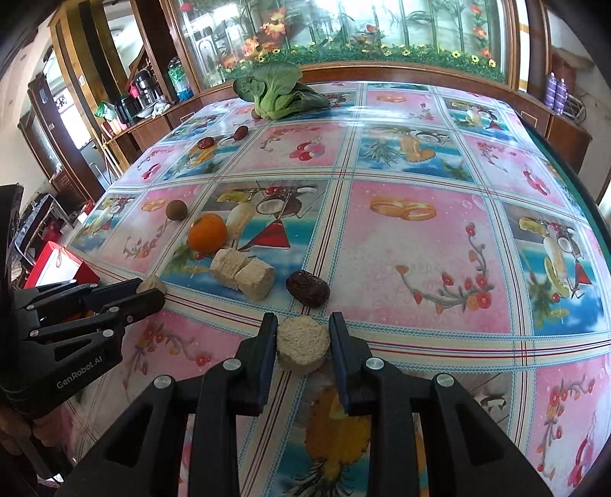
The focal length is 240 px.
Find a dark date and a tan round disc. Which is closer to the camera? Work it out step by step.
Dark date: at (307, 288), depth ≈ 13.0 cm
Tan round disc: at (303, 343), depth ≈ 10.7 cm
Compare the depths: 10.7 < 13.0
Answer: tan round disc
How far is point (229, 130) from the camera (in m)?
0.358
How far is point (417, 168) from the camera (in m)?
0.200
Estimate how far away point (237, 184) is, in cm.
23.3
